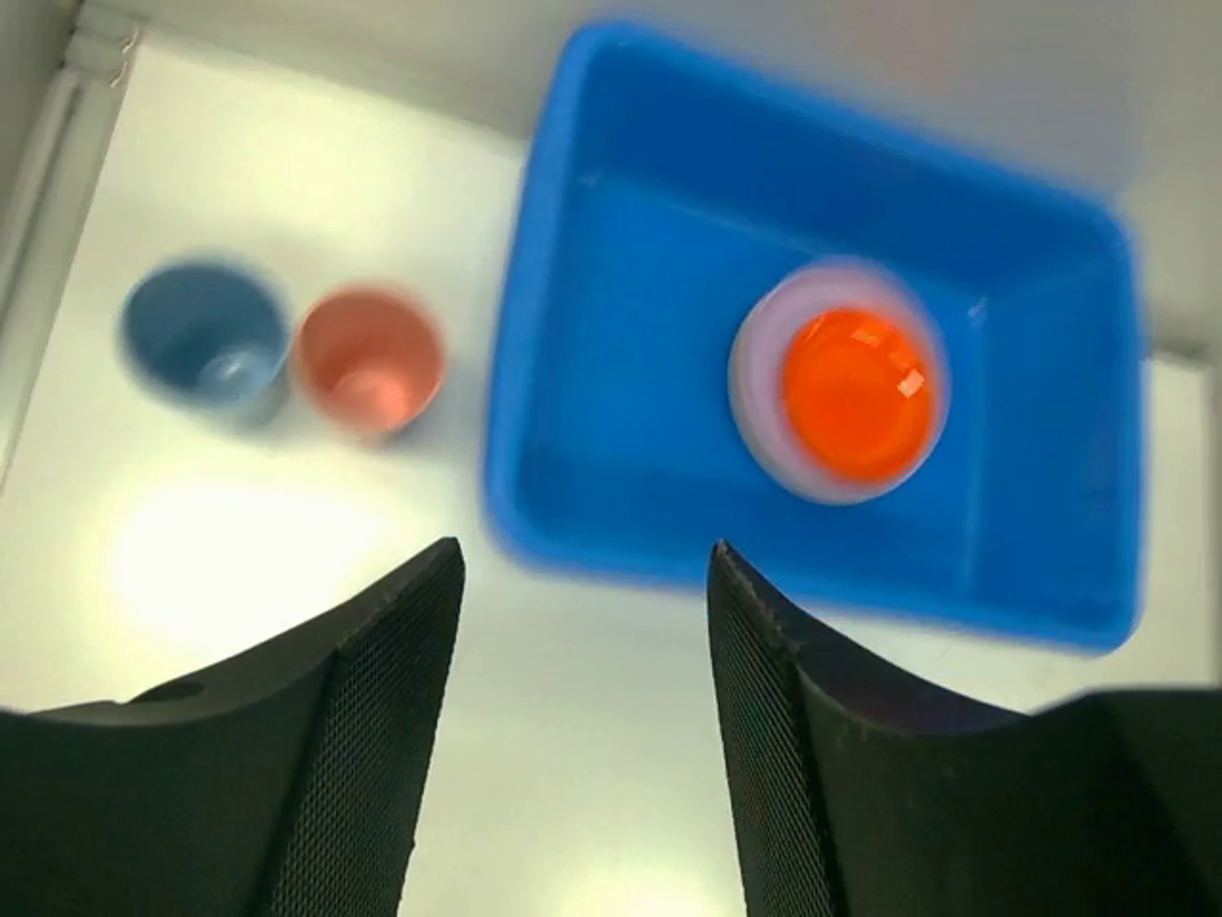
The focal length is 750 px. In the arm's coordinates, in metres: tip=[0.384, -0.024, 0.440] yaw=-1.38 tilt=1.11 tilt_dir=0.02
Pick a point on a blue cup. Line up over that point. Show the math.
Blue cup: at (205, 329)
Going straight down, the gripper lands at: (418, 600)
Offset right in the image ~ -0.149 m
Offset up in the image ~ 0.168 m
Image right, in the arm's axes = (cos(yaw), sin(yaw)) = (cos(-1.38), sin(-1.38)) = (0.190, -0.982)
Image up, in the arm's axes = (-sin(yaw), cos(yaw)) = (0.982, 0.190)
Move = offset right * image right + offset up * image up = -0.149 * (0.190, -0.982) + 0.168 * (0.982, 0.190) = (0.137, 0.178) m
New position = tip + move = (0.384, -0.024) + (0.137, 0.178) = (0.521, 0.154) m
Length of the move = sqrt(0.137**2 + 0.178**2) = 0.225 m
Lined up already (within 0.02 m)? 0.225 >= 0.02, so no
